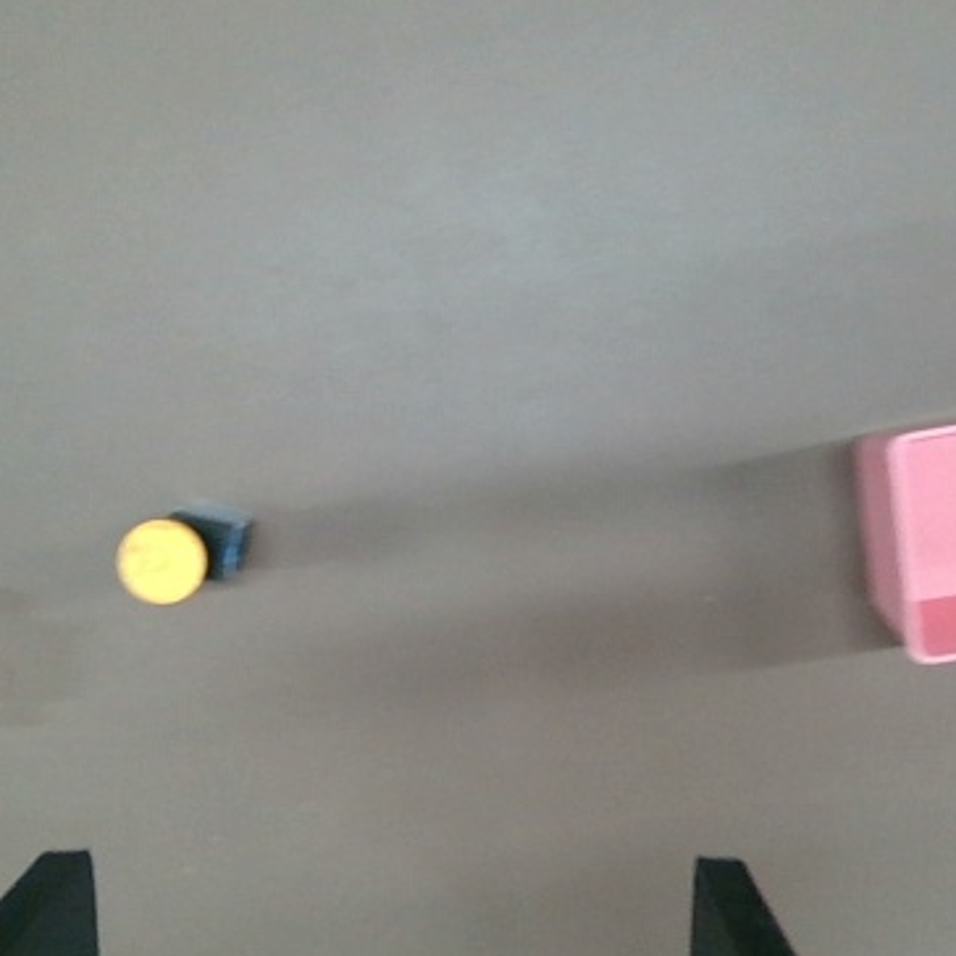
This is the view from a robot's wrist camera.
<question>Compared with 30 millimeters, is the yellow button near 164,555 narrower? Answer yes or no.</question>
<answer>No</answer>
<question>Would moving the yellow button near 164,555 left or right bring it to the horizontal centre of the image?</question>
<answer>Right</answer>
